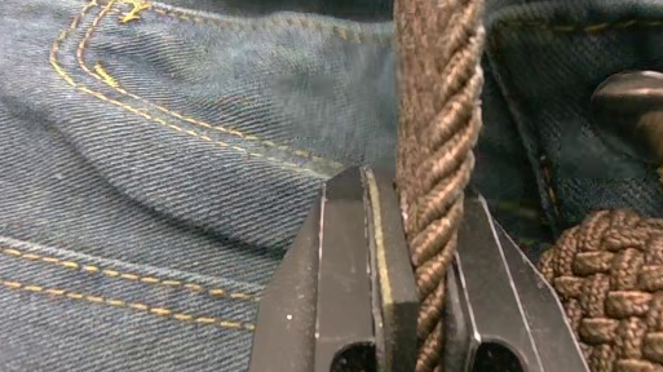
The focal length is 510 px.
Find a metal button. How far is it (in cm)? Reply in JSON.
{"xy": [652, 118], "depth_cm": 8.1}
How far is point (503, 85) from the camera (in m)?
0.099
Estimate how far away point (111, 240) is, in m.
0.097
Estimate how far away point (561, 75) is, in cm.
9.0
